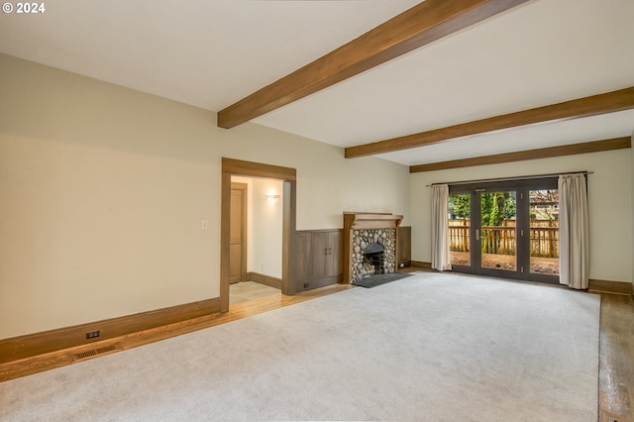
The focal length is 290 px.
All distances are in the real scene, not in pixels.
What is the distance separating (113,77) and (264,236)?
12.1 feet

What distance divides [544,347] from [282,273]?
378cm

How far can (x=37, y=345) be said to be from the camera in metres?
2.86

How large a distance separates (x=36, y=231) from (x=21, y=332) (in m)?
0.96

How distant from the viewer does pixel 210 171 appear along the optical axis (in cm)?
411

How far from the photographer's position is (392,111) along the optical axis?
405 centimetres

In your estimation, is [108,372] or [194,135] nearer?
[108,372]

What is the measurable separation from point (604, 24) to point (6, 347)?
5.74 metres

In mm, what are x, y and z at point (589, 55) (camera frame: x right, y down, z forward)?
(2473, -1405, 2656)

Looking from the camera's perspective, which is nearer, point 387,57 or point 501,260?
point 387,57

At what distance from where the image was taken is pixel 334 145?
5.99m

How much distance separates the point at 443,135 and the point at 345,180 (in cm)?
217

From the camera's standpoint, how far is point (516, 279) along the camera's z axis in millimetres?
6566

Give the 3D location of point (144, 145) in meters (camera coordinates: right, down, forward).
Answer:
(-2.08, -0.79, 3.52)

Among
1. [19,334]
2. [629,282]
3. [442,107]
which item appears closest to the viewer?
[19,334]

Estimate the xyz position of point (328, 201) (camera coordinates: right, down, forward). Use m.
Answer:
(0.23, -0.19, 5.92)

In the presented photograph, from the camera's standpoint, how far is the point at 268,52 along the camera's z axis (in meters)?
2.63

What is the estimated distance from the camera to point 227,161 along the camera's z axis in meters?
4.26

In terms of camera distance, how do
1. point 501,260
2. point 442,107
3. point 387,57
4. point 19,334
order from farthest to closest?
point 501,260 > point 442,107 > point 19,334 > point 387,57

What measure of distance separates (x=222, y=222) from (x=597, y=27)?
4336 mm

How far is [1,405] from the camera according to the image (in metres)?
2.11

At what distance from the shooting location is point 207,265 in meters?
4.08

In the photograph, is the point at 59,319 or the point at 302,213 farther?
the point at 302,213
